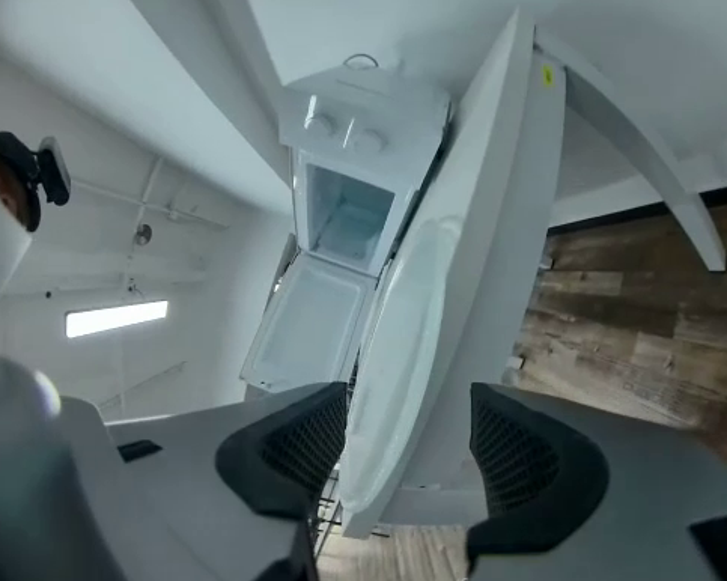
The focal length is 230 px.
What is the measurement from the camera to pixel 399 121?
0.233 m

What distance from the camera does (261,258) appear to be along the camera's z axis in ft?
11.224

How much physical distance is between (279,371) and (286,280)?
0.218 m

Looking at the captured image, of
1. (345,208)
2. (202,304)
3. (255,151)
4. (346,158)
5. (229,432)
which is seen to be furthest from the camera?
(202,304)

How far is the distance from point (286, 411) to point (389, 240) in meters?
0.449

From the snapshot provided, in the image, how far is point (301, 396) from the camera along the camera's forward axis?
0.267 ft

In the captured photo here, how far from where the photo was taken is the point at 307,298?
1.898ft

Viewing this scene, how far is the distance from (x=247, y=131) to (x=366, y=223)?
2.315ft

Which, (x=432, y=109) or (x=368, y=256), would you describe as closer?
(x=432, y=109)

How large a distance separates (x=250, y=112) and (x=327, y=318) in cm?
91.0

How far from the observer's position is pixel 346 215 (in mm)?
699

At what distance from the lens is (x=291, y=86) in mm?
226

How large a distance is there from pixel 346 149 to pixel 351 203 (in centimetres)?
42.4

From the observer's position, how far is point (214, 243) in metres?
3.380

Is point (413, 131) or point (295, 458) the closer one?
point (295, 458)

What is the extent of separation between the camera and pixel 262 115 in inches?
32.90

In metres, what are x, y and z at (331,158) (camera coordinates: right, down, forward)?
(-0.056, -0.208, 0.333)

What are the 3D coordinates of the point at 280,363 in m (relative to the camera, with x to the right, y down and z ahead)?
(-0.188, 0.163, 0.503)

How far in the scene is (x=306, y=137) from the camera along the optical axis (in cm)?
30.4

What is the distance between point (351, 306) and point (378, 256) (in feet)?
0.470

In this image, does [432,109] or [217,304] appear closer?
[432,109]

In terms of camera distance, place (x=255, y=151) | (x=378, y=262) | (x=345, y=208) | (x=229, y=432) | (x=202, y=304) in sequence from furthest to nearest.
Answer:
(x=202, y=304) > (x=255, y=151) > (x=345, y=208) > (x=378, y=262) > (x=229, y=432)

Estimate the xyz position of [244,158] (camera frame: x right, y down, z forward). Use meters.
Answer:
(-0.648, -0.670, 1.053)
